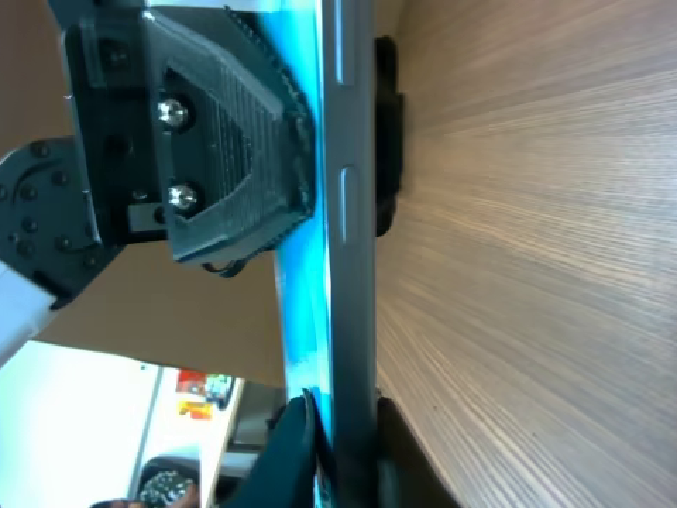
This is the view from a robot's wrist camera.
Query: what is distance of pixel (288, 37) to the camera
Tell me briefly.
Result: From the lens, pixel (288, 37) is about 79 mm away.
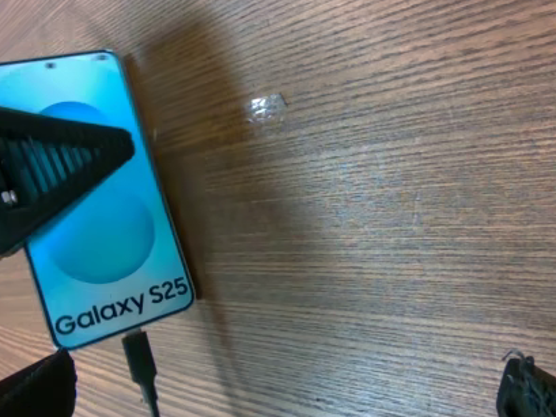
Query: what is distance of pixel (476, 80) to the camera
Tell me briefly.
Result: From the lens, pixel (476, 80) is about 137 mm away.
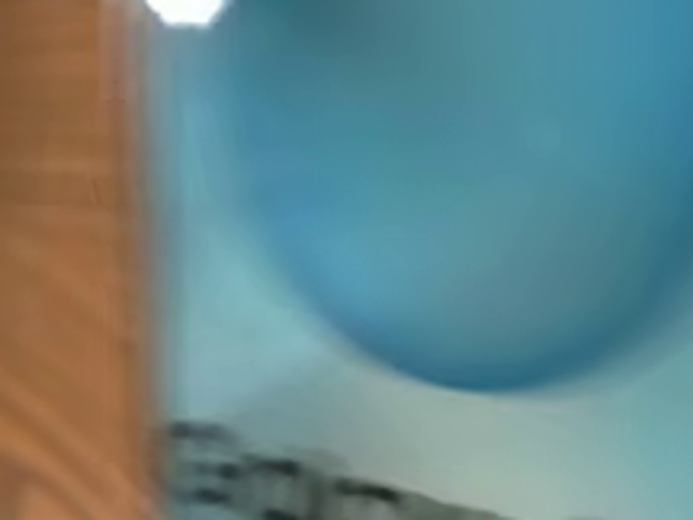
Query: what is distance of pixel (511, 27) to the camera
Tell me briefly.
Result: From the lens, pixel (511, 27) is about 76 mm away.
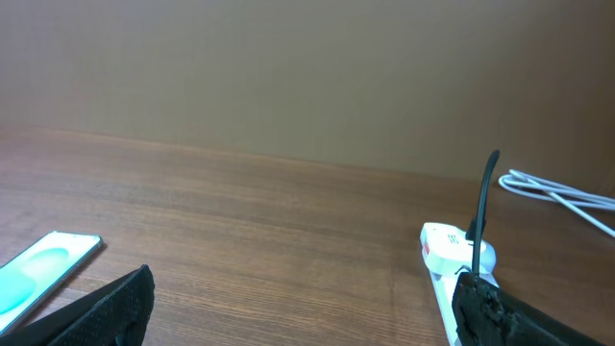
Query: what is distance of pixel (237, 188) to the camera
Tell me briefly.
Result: From the lens, pixel (237, 188) is about 513 mm away.
